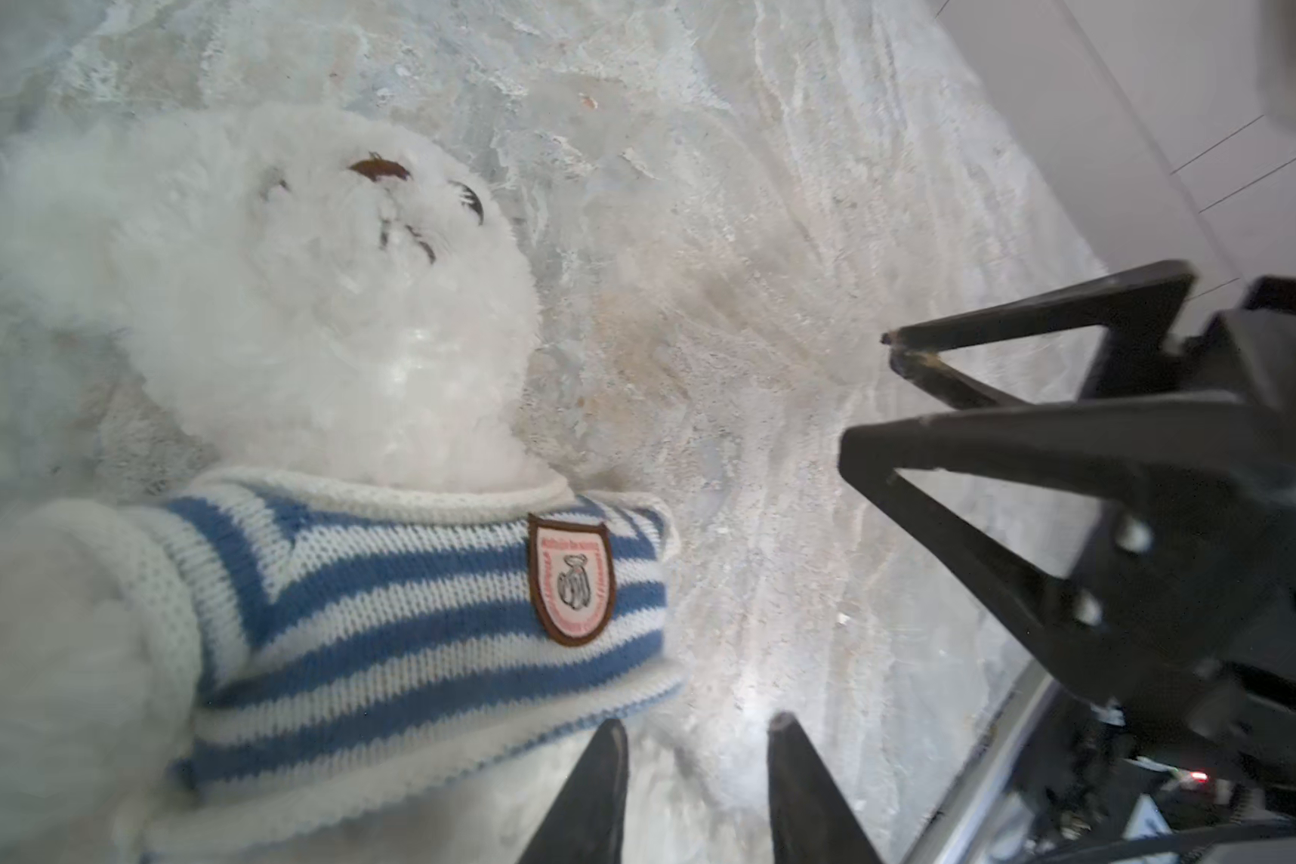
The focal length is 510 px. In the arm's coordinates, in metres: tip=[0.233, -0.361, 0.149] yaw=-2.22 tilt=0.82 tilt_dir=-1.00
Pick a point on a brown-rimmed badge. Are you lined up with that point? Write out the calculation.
Brown-rimmed badge: at (572, 572)
Spot straight below the gripper: (619, 700)
Gap right in the image ≈ -0.015 m
Gap up in the image ≈ 0.034 m
Image right, in the arm's axes = (cos(yaw), sin(yaw)) = (cos(-2.22), sin(-2.22)) = (-0.605, -0.797)
Image up, in the arm's axes = (-sin(yaw), cos(yaw)) = (0.797, -0.605)
Move = gap right * image right + gap up * image up = -0.015 * (-0.605, -0.797) + 0.034 * (0.797, -0.605) = (0.036, -0.009) m
New position = tip + move = (0.233, -0.361) + (0.036, -0.009) = (0.269, -0.370) m
Length of the move = sqrt(0.036^2 + (-0.009)^2) = 0.037 m
Lined up (within 0.02 m)? 0.037 >= 0.02, so no
